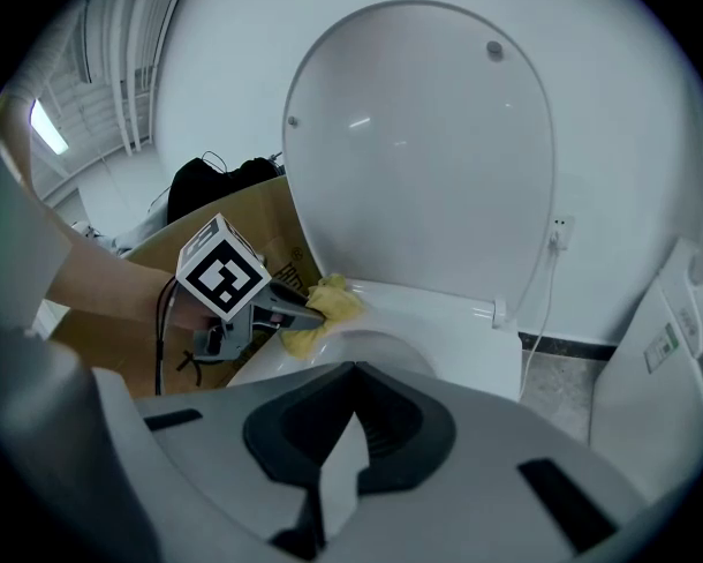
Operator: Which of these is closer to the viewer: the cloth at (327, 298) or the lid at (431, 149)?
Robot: I'd say the lid.
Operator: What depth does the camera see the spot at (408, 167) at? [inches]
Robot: Roughly 6.6 in from the viewpoint.
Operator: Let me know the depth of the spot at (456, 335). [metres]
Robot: Close to 0.190 m.
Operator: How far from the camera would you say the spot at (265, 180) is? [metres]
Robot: Maybe 0.321 m.
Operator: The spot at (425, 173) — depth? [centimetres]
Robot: The camera is 16.0 cm from the spot at (425, 173).
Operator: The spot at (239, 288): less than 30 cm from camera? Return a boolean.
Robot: true
